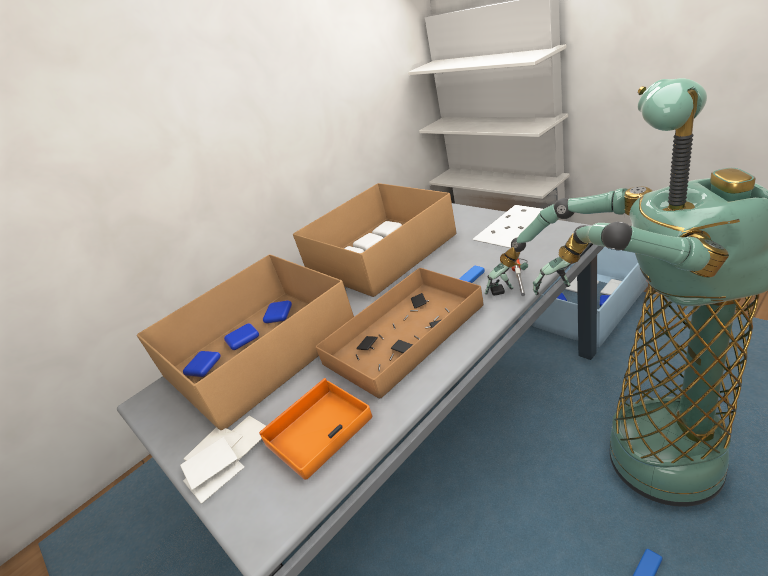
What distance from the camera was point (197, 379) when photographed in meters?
1.870

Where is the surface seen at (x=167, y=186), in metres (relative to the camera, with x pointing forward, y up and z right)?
(2.402, 0.508, -1.084)

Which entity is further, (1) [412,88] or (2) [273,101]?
(1) [412,88]

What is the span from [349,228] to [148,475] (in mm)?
1684

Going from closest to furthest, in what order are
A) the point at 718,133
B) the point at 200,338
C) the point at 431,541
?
the point at 431,541
the point at 200,338
the point at 718,133

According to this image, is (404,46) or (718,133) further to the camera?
(404,46)

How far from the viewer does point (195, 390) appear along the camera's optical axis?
1.504m

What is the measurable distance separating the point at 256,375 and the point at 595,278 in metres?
1.597

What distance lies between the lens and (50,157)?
6.697 ft

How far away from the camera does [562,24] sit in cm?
280.3

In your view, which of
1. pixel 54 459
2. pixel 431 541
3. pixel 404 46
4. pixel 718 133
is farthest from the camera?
pixel 404 46

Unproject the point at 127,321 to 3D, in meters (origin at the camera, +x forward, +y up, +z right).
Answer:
(2.427, -0.169, -1.297)

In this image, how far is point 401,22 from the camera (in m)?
3.185

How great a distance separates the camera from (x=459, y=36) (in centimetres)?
316.8

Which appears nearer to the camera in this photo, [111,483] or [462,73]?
[111,483]

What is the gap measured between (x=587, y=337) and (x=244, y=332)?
1667 mm

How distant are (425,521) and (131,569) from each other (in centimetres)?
131.2

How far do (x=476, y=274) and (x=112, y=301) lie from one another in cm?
175.7

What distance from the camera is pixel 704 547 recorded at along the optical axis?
166.5 centimetres

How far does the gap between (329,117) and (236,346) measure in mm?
1665

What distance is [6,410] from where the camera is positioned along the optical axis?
215.4cm

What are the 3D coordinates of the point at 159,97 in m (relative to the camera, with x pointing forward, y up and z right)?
(2.278, 0.904, -1.066)

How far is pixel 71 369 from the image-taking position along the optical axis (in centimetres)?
230.0
